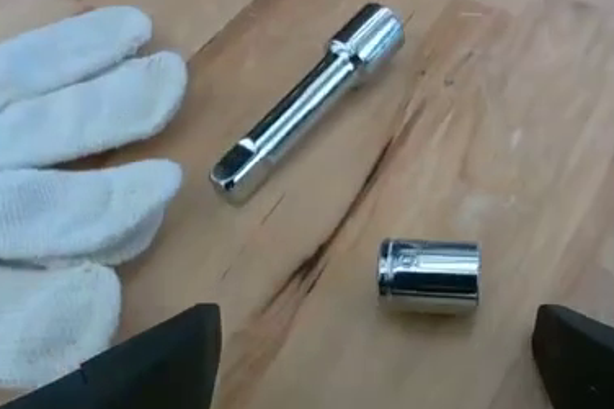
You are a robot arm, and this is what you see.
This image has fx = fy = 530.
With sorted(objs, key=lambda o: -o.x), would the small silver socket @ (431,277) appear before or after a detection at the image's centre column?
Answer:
before
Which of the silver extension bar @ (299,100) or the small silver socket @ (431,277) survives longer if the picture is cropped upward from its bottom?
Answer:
the silver extension bar
